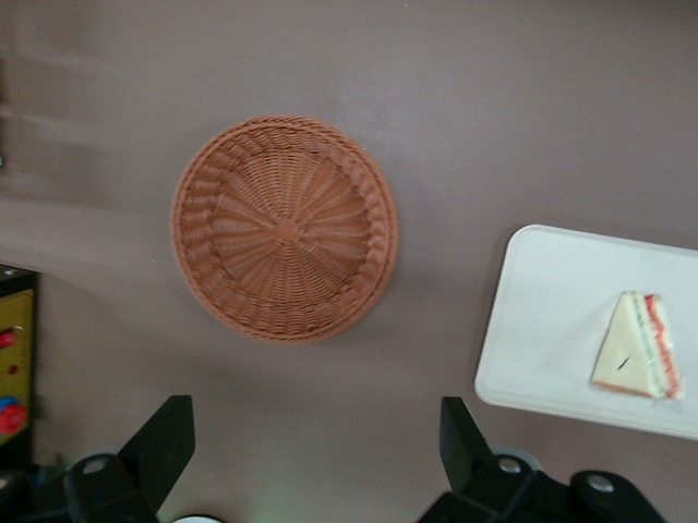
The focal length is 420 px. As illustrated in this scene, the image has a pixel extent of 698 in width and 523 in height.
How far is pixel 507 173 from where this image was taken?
1.830 ft

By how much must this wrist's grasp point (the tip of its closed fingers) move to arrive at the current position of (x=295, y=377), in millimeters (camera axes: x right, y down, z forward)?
(-73, 114, 472)

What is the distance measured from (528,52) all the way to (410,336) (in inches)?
15.84

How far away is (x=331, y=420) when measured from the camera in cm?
64.5

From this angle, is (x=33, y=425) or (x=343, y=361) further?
(x=33, y=425)

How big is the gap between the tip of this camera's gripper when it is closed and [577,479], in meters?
0.092

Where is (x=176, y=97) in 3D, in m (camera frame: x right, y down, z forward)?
(-0.236, -0.228, 0.565)

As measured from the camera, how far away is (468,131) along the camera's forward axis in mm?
551

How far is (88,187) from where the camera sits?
59.7 cm

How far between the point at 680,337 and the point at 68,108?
0.903 metres

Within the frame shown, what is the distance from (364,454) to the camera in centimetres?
65.4

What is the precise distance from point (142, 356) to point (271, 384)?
0.202 meters

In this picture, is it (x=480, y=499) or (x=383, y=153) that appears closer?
(x=480, y=499)

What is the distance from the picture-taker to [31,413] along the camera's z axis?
2.197 feet

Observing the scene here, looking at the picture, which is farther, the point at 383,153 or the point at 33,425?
the point at 33,425

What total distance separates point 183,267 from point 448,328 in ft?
1.226

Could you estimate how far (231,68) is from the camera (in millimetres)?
553

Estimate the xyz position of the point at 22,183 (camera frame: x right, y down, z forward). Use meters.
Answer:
(-0.472, -0.120, 0.602)

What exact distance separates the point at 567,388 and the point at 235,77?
634mm

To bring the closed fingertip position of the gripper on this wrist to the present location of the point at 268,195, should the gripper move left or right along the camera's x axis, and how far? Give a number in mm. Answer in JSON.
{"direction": "left", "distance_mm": 100}

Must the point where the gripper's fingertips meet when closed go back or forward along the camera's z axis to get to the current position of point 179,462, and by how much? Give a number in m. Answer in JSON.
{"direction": "back", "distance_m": 0.029}

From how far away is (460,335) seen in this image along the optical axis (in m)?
0.606

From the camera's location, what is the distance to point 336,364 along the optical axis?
62.7 cm

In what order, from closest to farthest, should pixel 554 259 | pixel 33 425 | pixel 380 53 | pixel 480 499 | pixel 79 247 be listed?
pixel 480 499 → pixel 380 53 → pixel 554 259 → pixel 79 247 → pixel 33 425

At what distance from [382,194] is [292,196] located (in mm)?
127

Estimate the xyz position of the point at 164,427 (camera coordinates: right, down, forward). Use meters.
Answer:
(-0.056, 0.048, 0.125)

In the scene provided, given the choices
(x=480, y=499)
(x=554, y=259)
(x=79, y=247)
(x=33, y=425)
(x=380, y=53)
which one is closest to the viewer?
(x=480, y=499)
